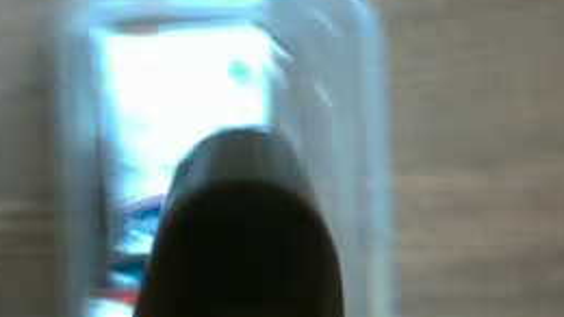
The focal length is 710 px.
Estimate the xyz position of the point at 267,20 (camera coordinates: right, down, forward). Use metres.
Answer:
(-0.009, -0.076, 0.391)

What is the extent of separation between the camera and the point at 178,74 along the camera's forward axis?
0.337 meters

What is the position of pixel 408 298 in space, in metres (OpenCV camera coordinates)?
(0.073, 0.082, 0.420)

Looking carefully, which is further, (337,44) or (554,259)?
(554,259)

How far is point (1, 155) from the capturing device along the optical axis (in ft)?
1.162

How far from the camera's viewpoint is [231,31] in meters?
0.343

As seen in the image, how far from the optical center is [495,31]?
1.414ft

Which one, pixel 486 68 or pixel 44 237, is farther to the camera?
pixel 486 68

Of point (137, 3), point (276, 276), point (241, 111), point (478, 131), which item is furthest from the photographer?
point (478, 131)

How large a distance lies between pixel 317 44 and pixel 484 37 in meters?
0.105

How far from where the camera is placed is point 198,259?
10.7 cm

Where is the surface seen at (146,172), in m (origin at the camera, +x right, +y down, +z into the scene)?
(-0.065, 0.007, 0.334)

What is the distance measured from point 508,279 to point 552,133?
93 millimetres

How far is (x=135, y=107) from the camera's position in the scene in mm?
333

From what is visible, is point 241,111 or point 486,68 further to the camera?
point 486,68

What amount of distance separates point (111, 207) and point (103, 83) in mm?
72

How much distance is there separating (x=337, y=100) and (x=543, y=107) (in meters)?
0.133

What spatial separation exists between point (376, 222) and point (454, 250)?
5.3cm

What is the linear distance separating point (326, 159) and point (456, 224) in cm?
9.1

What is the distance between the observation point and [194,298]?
9.8cm

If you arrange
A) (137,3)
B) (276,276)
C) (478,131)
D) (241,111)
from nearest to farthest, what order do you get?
(276,276), (241,111), (137,3), (478,131)

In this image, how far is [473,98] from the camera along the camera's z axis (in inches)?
16.85

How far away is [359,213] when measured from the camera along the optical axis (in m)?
0.410
